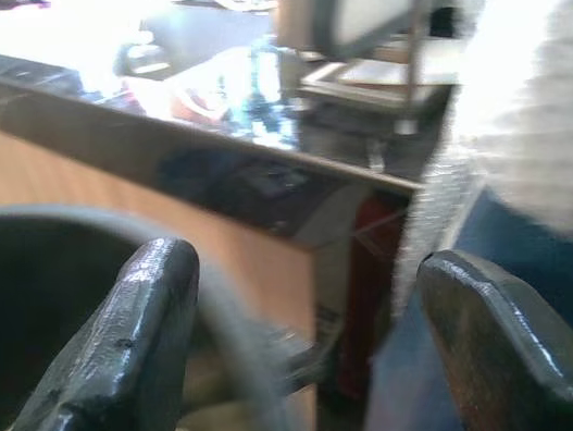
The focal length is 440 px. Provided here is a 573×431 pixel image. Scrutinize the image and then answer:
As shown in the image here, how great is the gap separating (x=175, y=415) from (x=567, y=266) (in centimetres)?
15.2

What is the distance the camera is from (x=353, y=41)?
12.63 inches

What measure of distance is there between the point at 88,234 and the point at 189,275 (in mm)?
130

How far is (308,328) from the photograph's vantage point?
50.9 centimetres

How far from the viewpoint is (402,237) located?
35.1 cm

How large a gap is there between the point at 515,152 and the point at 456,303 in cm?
9.6

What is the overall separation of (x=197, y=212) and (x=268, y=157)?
16.4 cm

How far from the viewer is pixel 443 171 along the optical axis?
245mm

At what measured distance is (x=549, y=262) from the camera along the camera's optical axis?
0.569ft

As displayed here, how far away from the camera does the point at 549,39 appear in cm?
13.2

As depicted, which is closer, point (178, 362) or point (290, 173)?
point (178, 362)

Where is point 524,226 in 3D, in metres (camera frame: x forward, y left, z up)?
(0.180, -0.095, -0.004)

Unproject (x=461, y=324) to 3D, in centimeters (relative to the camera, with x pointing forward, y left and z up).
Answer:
(8.5, -3.3, -2.1)

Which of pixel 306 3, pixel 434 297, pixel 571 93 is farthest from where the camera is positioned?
pixel 306 3

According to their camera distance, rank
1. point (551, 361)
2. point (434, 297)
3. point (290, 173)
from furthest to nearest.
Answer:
point (290, 173) > point (434, 297) > point (551, 361)

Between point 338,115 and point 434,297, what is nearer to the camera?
point 434,297

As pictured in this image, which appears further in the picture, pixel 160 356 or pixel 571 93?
pixel 571 93

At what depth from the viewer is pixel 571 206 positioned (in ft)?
0.49

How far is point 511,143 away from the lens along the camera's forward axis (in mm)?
161

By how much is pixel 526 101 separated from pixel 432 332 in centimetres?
9.1

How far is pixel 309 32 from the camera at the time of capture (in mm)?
305

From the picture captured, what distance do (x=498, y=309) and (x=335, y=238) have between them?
0.33 m

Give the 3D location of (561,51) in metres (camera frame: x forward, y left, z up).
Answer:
(0.130, -0.079, 0.047)
